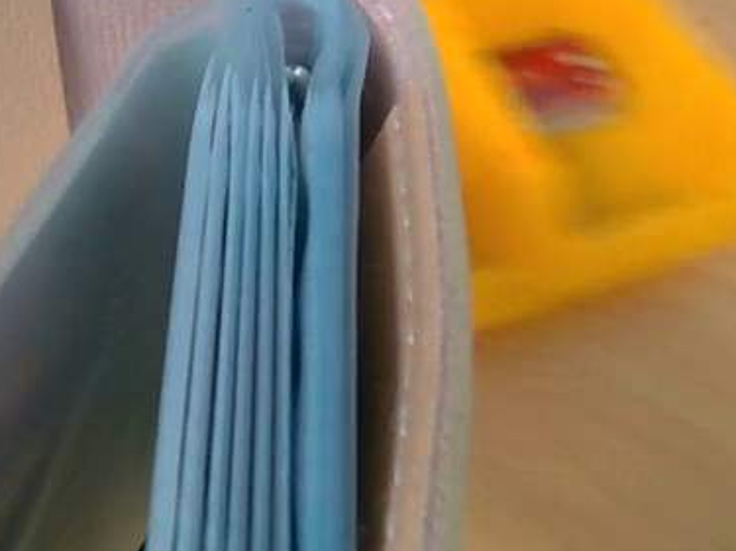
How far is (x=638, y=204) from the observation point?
0.456m

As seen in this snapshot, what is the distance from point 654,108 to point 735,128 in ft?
0.146

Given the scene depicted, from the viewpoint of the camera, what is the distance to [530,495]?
14.77 inches

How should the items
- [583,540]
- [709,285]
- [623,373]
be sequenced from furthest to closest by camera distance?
[709,285], [623,373], [583,540]

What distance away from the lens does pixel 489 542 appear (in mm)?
363

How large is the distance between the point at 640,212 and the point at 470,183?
0.129 metres

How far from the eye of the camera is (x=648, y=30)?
434mm

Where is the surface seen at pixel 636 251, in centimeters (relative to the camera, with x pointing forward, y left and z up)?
(41.2, -13.5, 1.2)

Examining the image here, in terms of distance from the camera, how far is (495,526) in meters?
0.367

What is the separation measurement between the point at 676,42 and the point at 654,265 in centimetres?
11.8

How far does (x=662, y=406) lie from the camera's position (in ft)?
1.320

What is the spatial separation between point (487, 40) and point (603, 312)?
0.577 ft

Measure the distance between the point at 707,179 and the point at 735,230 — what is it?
36 mm

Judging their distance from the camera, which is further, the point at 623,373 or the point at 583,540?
the point at 623,373

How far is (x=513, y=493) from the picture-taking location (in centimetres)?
37.5

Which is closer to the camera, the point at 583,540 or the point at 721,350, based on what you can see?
the point at 583,540

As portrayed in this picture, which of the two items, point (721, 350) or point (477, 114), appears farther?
point (721, 350)

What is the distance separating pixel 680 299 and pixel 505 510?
0.504ft

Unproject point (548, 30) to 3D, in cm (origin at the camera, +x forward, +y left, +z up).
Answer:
(48.3, -10.8, 14.9)

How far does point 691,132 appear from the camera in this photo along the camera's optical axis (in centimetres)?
41.9

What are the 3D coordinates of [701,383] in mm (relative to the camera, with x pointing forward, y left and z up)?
(411, -165, -54)

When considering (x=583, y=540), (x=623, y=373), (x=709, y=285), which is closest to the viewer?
(x=583, y=540)

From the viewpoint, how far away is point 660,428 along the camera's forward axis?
1.302 ft
